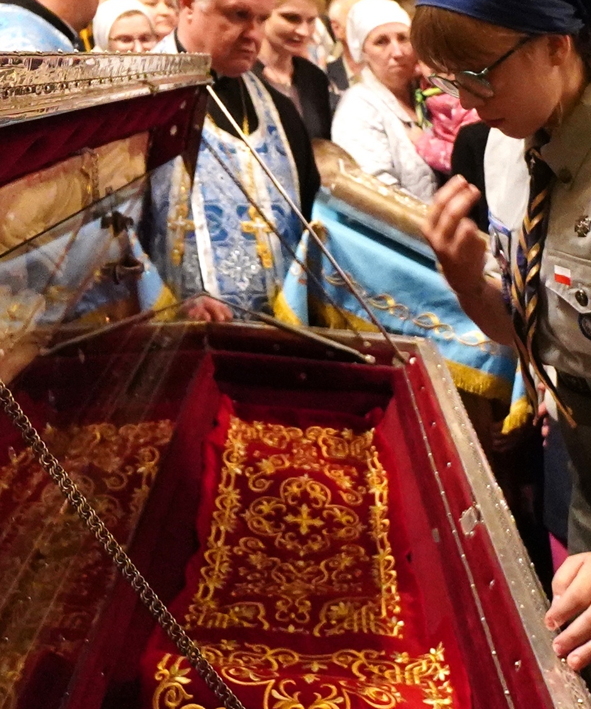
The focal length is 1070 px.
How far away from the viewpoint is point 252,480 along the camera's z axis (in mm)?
2169

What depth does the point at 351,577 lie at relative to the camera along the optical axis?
178 centimetres

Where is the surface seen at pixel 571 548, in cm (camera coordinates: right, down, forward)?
(43, 30, 166)

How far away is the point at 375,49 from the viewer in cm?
392

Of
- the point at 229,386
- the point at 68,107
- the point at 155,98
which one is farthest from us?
the point at 229,386

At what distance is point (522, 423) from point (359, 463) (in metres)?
0.80

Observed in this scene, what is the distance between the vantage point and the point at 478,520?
5.06 feet

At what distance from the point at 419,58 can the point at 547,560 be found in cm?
215

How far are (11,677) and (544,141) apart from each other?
2.88 feet

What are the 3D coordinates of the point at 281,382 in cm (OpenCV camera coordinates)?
(-3, 7, 276)

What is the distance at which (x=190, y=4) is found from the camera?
3.00 metres

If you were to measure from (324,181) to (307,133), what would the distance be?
0.54 metres

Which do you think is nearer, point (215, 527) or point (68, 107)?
point (68, 107)

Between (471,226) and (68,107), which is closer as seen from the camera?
(68,107)

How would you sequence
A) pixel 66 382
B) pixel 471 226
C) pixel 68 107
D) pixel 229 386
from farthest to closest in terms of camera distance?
pixel 229 386
pixel 66 382
pixel 471 226
pixel 68 107

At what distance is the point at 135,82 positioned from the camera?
1658 mm

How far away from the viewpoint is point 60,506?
1436 millimetres

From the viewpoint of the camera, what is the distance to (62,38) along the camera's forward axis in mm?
2915

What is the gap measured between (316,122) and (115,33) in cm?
85

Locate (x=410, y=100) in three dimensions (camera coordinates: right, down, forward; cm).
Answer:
(44, -98, 405)

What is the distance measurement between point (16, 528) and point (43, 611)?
12cm

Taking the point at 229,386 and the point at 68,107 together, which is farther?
the point at 229,386

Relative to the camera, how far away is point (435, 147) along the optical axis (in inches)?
150
